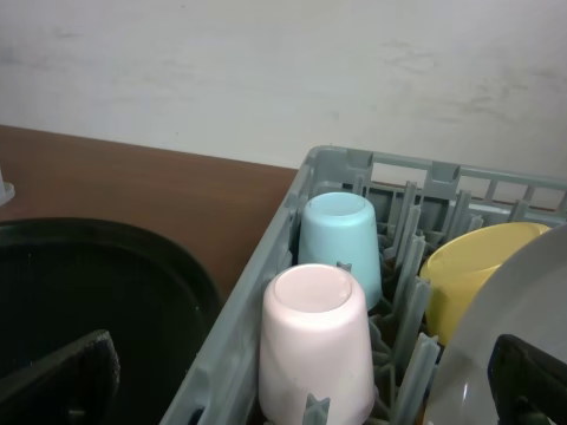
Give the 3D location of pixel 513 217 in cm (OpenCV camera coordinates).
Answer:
(25.9, 0.6, 42.0)

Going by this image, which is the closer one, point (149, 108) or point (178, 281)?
point (178, 281)

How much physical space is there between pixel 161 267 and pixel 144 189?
0.650ft

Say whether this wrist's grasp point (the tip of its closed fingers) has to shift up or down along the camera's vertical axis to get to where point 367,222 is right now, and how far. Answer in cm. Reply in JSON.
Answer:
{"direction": "up", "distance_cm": 2.7}

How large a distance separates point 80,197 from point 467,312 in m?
0.481

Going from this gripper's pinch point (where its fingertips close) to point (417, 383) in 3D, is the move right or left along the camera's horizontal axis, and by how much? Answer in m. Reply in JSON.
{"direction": "right", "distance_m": 0.073}

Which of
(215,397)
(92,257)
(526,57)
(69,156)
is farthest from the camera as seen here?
(69,156)

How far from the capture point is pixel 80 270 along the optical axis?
0.376 meters

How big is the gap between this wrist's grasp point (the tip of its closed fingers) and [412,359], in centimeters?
14.1

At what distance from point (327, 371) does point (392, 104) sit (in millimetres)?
450

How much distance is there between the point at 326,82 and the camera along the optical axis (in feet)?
1.852

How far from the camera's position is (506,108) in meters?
0.521

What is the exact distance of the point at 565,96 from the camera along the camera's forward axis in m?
0.497

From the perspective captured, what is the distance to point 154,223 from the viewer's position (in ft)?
1.539

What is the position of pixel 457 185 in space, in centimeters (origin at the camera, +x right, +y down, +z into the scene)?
(19.9, -3.0, 42.8)

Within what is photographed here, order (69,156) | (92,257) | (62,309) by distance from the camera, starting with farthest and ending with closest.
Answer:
(69,156) → (92,257) → (62,309)

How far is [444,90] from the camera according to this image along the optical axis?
1.739 ft

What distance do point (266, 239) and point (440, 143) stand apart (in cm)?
40.3

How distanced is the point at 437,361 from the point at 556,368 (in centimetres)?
20.9

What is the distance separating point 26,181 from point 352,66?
19.18 inches

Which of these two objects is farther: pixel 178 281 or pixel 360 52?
pixel 360 52

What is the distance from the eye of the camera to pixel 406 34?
0.511m

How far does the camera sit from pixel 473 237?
0.301 m

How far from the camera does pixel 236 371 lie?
221 millimetres

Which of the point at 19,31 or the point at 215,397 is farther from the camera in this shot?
the point at 19,31

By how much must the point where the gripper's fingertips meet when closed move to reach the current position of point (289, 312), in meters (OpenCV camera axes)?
(0.000, 0.017, 0.105)

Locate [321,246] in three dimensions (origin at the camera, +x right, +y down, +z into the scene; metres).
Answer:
(0.029, 0.025, 0.290)
